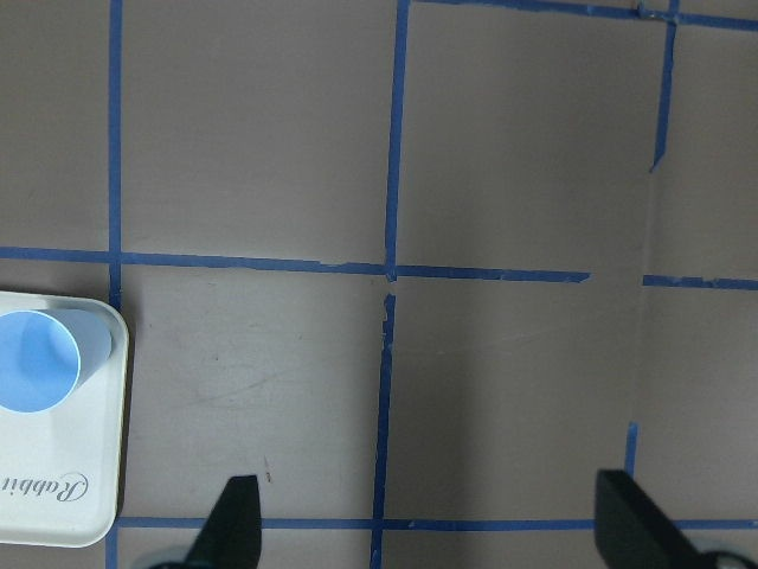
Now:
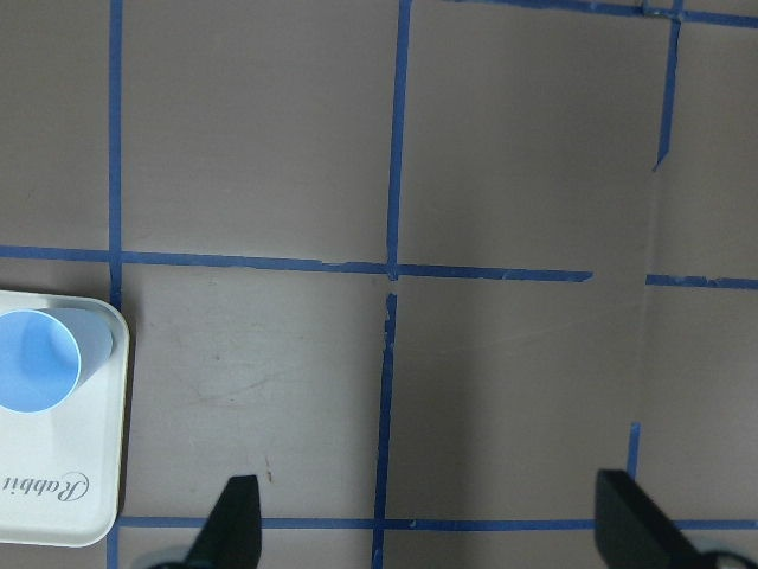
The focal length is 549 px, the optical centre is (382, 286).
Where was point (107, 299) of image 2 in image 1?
[106, 300]
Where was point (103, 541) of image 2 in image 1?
[102, 541]
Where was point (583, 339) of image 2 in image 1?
[581, 340]
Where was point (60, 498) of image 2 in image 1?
[60, 498]
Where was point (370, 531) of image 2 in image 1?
[368, 532]
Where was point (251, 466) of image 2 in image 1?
[250, 466]
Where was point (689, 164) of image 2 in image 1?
[686, 165]
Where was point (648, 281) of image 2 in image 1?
[645, 282]
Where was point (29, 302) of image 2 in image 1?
[28, 303]
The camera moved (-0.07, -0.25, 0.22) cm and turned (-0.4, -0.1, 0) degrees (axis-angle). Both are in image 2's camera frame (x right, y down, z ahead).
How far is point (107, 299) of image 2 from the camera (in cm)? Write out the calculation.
Same point in image 1: (106, 300)
Lens distortion: small
Corrected for the turn = (106, 300) rotated by (0.4, 0.1, 0) degrees = (107, 296)
Parallax in y = 296 - 299 = -3 px, too small to triangulate
Depth by eye ≈ 47.6 cm
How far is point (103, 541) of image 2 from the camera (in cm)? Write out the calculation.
Same point in image 1: (102, 541)
Lens distortion: small
Corrected for the turn = (102, 541) rotated by (0.4, 0.1, 0) degrees = (104, 536)
Parallax in y = 536 - 541 = -5 px, too small to triangulate
Depth by eye ≈ 49.5 cm
